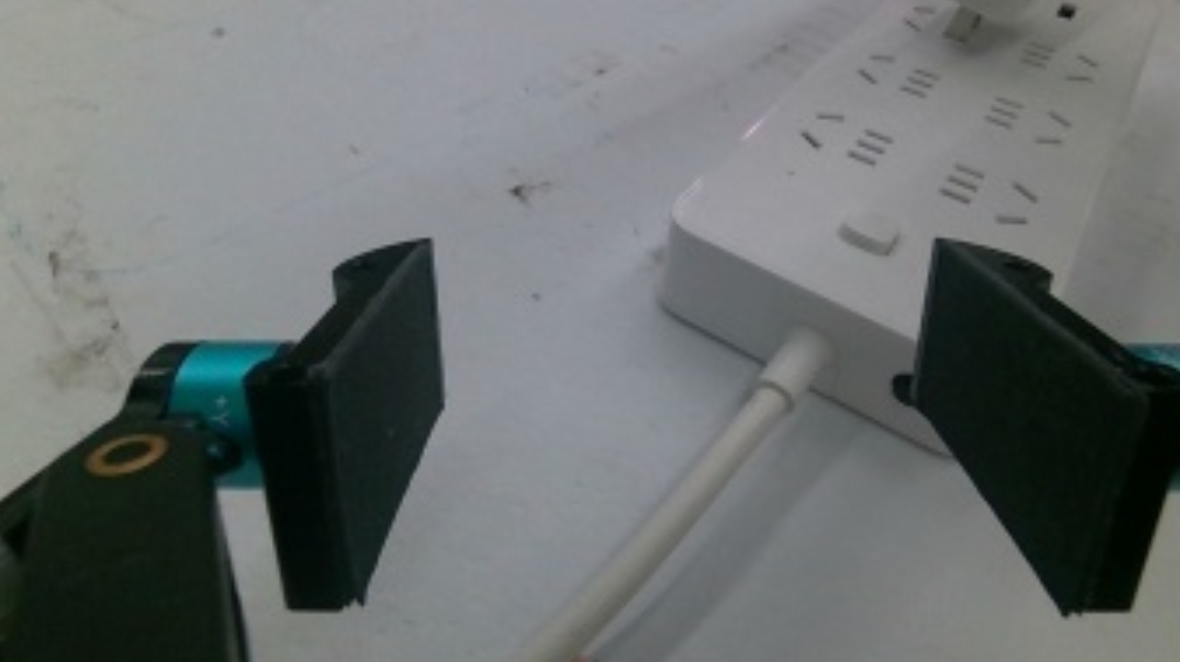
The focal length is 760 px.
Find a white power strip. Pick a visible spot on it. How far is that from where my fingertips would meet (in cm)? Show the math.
Where the fingertips would meet: pixel (678, 334), depth ≈ 11.4 cm
White power strip: pixel (936, 138), depth ≈ 21.0 cm
Ahead = object depth - fingertip depth = 21.0 - 11.4 = 9.6 cm
Right of the fingertips ≈ 8.0 cm
Down from the fingertips ≈ -4.8 cm
Straight-line distance = sqrt(ahead^2 + right^2 + down^2) = sqrt(9.6^2 + 8.0^2 + (-4.8)^2) = 13.4 cm
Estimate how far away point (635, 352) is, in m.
0.19
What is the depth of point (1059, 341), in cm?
8.0
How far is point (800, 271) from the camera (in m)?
0.17
